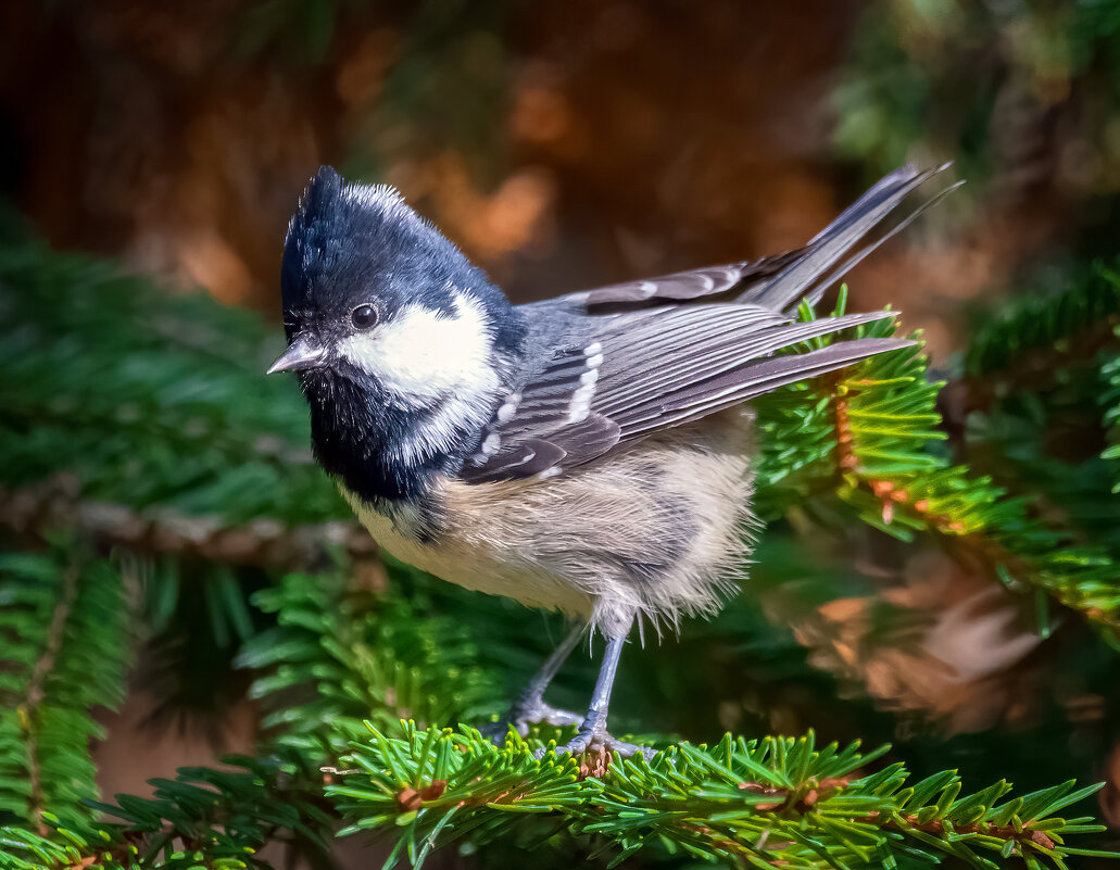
Q1. How far away from the viewer does the bird sit? Tell me briefly.
A1. From the viewpoint of this photo, the bird is 20.3 centimetres away.

